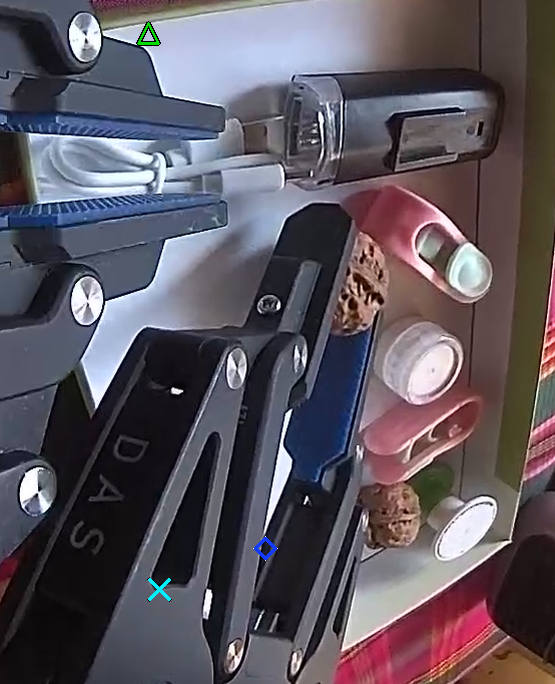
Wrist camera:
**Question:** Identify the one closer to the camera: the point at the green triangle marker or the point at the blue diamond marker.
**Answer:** the point at the green triangle marker

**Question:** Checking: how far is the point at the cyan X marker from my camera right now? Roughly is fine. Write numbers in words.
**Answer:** three inches

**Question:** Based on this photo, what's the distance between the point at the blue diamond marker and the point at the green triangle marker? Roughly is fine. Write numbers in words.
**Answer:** five inches

